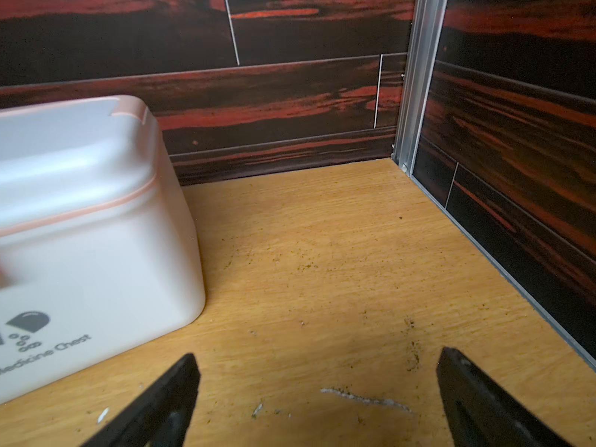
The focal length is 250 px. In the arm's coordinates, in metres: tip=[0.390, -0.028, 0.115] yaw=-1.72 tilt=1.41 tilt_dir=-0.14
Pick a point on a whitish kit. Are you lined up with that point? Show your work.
Whitish kit: at (69, 232)
Spot straight below the gripper: below the picture
Error right in the picture ≈ -0.140 m
Error up in the picture ≈ 0.062 m
Picture right, in the arm's axes = (cos(yaw), sin(yaw)) = (cos(-1.72), sin(-1.72)) = (-0.149, -0.989)
Picture up, in the arm's axes = (-sin(yaw), cos(yaw)) = (0.989, -0.149)
Move = error right × picture right + error up × picture up = -0.140 × (-0.149, -0.989) + 0.062 × (0.989, -0.149) = (0.082, 0.129) m
New position = tip + move = (0.390, -0.028) + (0.082, 0.129) = (0.472, 0.101) m
Length of the move = √(0.082² + 0.129²) = 0.153 m
Lined up (within 0.02 m)? 0.153 ≥ 0.02, so no
